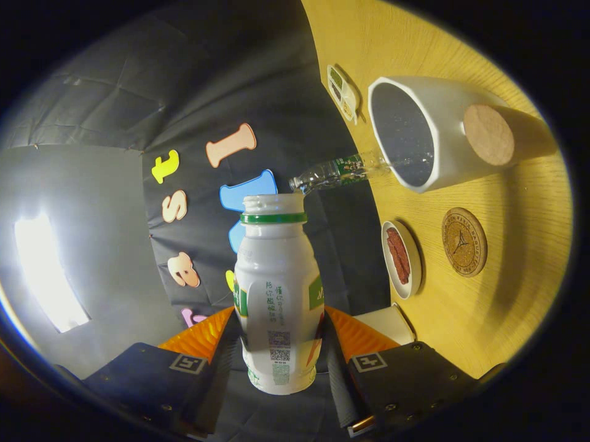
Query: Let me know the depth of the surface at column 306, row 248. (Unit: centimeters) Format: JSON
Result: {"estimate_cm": 10.6}
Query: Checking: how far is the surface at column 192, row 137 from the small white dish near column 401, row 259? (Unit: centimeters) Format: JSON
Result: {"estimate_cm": 114.3}
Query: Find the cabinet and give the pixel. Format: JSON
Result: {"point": null}
